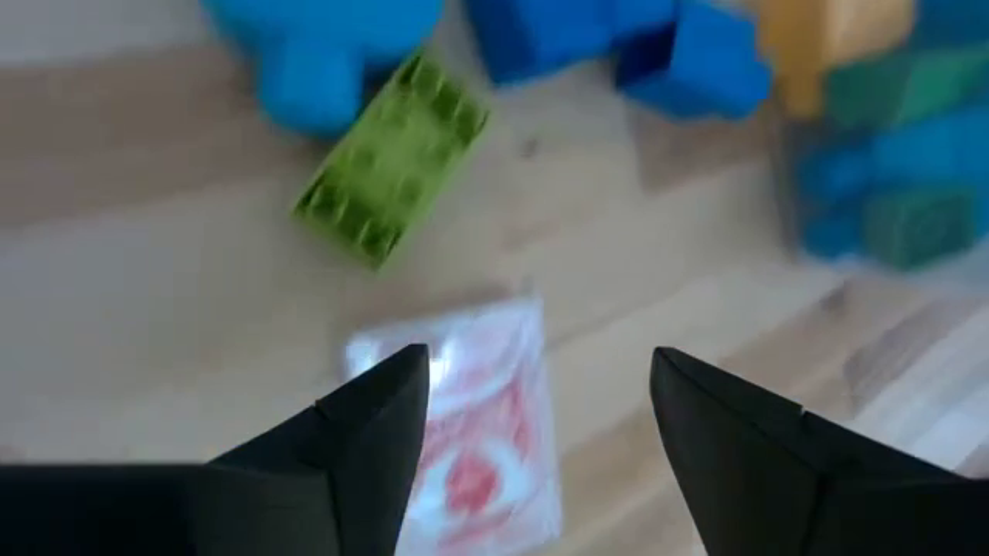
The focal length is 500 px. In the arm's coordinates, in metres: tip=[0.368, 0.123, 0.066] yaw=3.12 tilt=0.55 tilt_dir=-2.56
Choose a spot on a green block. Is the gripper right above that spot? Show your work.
Green block: pixel (393, 176)
Spot straight below the gripper: (424, 321)
Offset right in the picture ≈ -0.017 m
Offset up in the picture ≈ 0.047 m
Picture right, in the arm's axes = (cos(yaw), sin(yaw)) = (cos(3.12), sin(3.12)) = (-1.000, 0.022)
Picture up, in the arm's axes = (-sin(yaw), cos(yaw)) = (-0.022, -1.000)
Move = offset right × picture right + offset up × picture up = -0.017 × (-1.000, 0.022) + 0.047 × (-0.022, -1.000) = (0.016, -0.047) m
Target = tip + move = (0.368, 0.123) + (0.016, -0.047) = (0.384, 0.076) m
Distance to move = √(0.016² + (-0.047)²) = 0.050 m
Lined up (within 0.02 m)? 0.050 ≥ 0.02, so no
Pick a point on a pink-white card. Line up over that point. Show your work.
Pink-white card: pixel (462, 420)
Spot straight below the gripper: (424, 321)
Offset right in the picture ≈ 0.015 m
Offset up in the picture ≈ -0.039 m
Picture right, in the arm's axes = (cos(yaw), sin(yaw)) = (cos(3.12), sin(3.12)) = (-1.000, 0.022)
Picture up, in the arm's axes = (-sin(yaw), cos(yaw)) = (-0.022, -1.000)
Move = offset right × picture right + offset up × picture up = 0.015 × (-1.000, 0.022) + (-0.039) × (-0.022, -1.000) = (-0.014, 0.039) m
Target = tip + move = (0.368, 0.123) + (-0.014, 0.039) = (0.354, 0.162) m
Distance to move = √((-0.014)² + 0.039²) = 0.041 m
Lined up already (within 0.02 m)? 0.041 ≥ 0.02, so no
